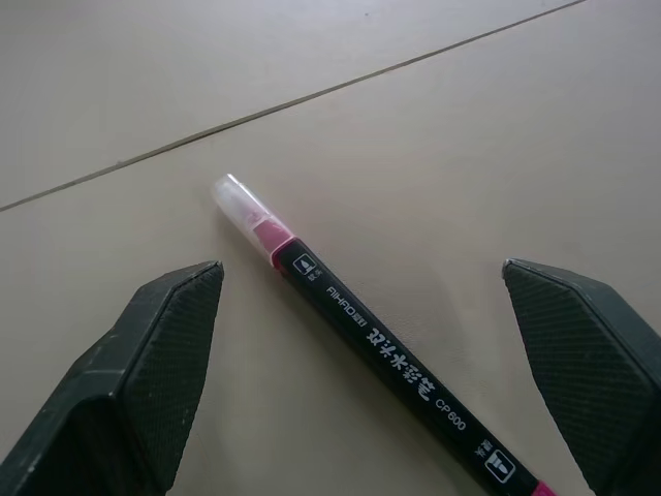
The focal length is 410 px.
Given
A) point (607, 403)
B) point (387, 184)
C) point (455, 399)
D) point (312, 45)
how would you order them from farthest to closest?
point (312, 45) → point (387, 184) → point (455, 399) → point (607, 403)

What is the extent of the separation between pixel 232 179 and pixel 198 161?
0.019 meters

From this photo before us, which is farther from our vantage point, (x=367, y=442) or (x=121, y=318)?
(x=367, y=442)

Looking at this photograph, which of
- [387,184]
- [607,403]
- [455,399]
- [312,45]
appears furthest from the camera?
[312,45]

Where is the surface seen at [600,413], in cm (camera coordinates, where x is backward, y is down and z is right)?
(-6.5, 2.6, 4.4)

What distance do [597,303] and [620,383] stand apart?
14mm

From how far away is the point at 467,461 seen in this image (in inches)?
3.83

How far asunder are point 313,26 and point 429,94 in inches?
2.68

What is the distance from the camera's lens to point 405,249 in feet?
0.416

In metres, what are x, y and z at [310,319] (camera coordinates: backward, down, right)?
(-0.118, 0.020, -0.006)

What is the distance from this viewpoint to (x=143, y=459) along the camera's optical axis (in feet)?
0.198

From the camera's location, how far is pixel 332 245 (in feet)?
0.420

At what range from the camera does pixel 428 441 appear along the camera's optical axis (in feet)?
0.341

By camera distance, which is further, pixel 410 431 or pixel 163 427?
pixel 410 431

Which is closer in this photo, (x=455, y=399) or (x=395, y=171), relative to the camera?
(x=455, y=399)

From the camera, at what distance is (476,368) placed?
0.362 ft

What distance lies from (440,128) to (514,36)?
0.073m

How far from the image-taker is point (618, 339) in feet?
0.206

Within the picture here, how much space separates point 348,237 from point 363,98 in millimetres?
68

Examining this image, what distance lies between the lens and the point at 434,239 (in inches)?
5.04

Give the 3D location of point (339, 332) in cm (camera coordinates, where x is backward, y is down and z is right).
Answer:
(-11.1, 2.2, 0.2)

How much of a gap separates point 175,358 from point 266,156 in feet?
0.309

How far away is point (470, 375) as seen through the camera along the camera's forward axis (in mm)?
109
